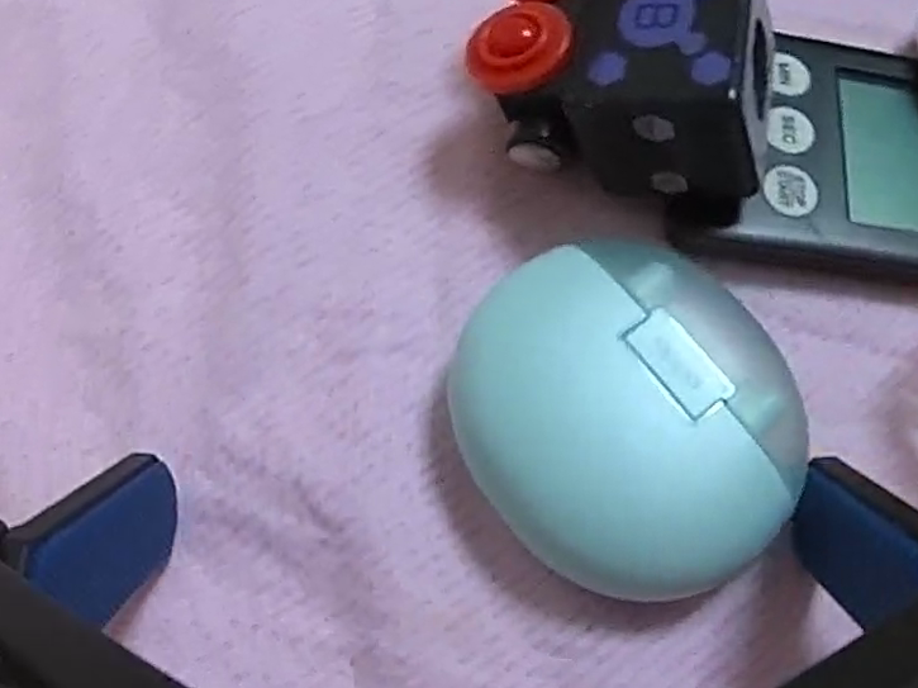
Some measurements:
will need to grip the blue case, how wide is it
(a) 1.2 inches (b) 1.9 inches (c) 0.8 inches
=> (b) 1.9 inches
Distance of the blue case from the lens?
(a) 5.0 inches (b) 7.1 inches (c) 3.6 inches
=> (a) 5.0 inches
